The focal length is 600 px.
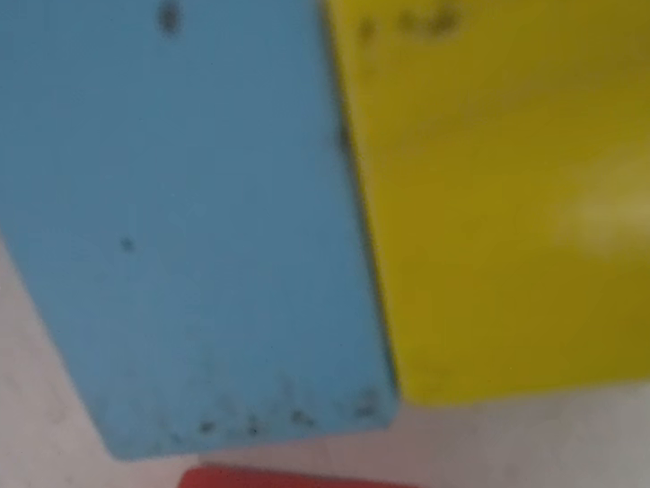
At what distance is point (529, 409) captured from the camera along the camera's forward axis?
0.060 metres

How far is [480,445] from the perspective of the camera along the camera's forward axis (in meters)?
0.063

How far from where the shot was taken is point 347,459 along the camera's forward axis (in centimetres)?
6.5

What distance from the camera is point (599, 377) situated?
1.93 inches
